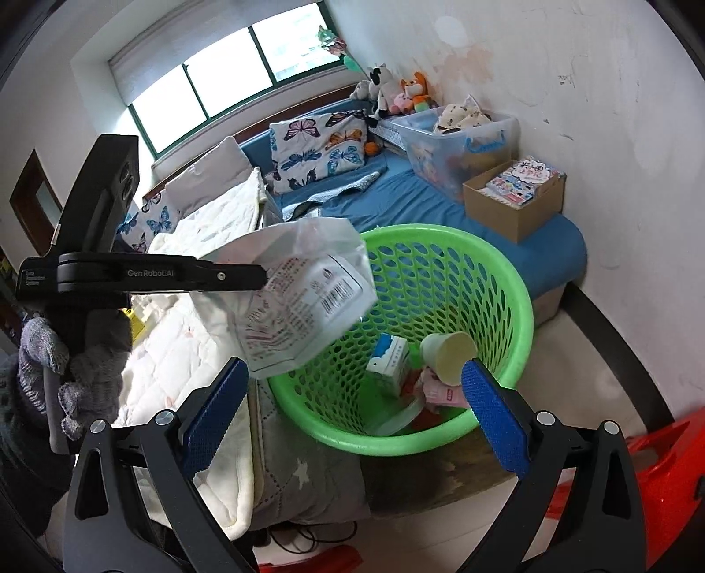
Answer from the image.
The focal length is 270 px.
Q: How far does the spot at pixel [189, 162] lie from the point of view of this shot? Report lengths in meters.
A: 1.72 meters
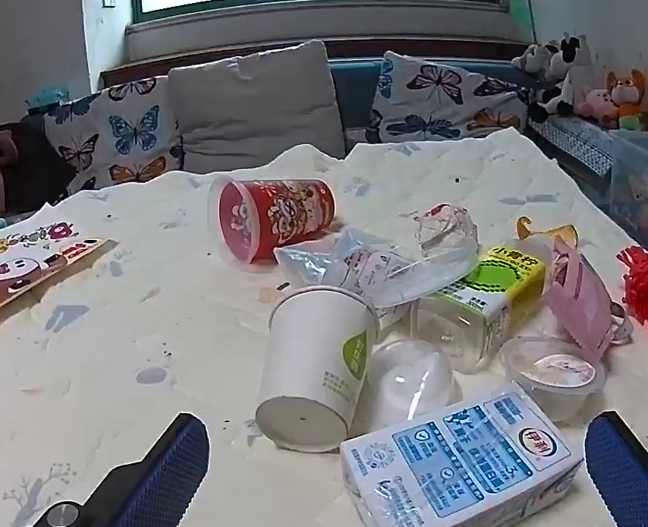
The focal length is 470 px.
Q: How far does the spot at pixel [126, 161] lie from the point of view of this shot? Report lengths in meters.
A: 1.61 meters
